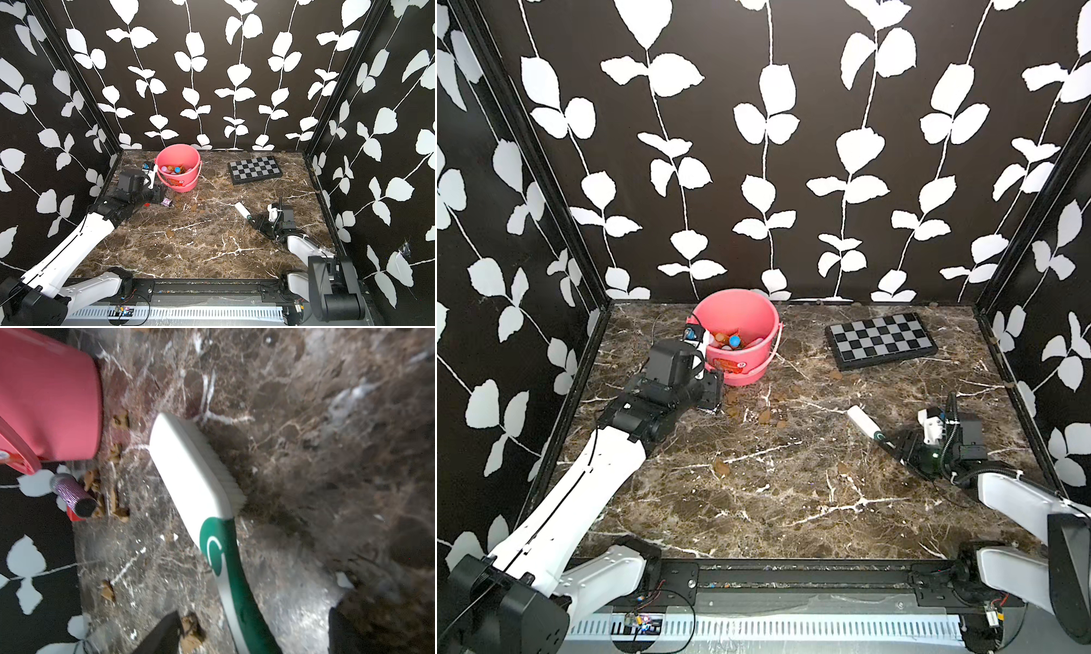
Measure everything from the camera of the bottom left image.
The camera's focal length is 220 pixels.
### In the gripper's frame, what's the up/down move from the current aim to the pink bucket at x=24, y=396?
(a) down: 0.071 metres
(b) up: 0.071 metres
(b)

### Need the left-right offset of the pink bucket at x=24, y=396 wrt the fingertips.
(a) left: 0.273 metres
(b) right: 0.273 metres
(a)

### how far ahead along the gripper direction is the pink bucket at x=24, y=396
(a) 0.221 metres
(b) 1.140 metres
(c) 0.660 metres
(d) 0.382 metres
(a)

